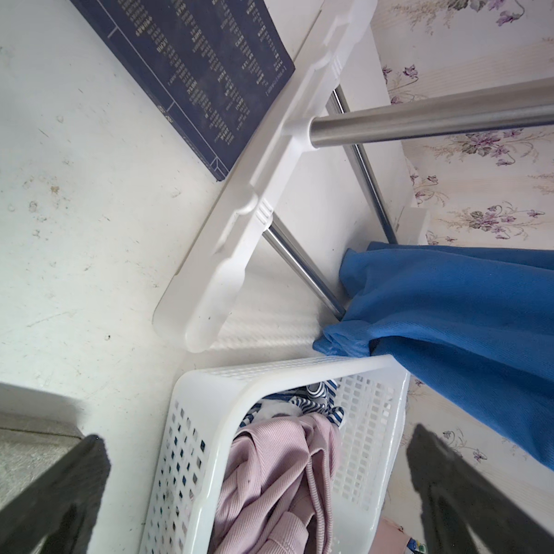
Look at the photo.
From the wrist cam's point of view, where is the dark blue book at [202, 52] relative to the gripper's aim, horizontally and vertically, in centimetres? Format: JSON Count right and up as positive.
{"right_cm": -4.3, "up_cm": 12.1}
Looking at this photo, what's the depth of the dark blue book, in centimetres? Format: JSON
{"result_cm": 23.0}
